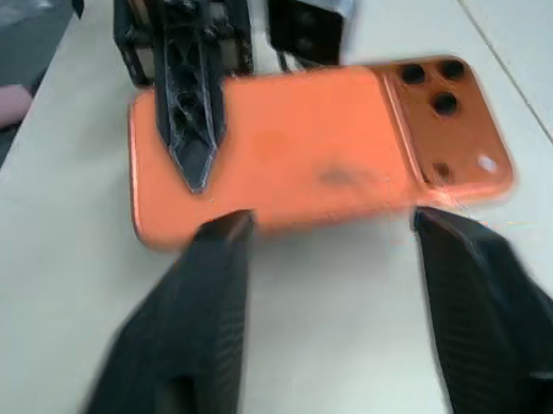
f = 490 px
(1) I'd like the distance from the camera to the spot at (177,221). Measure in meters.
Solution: roughly 0.186 m
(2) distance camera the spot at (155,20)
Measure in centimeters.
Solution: roughly 20.8 cm
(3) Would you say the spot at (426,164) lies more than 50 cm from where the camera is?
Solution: no
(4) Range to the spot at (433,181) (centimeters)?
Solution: roughly 20.3 cm
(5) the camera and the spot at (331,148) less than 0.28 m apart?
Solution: yes
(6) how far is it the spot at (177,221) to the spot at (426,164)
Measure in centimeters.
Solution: roughly 10.7 cm
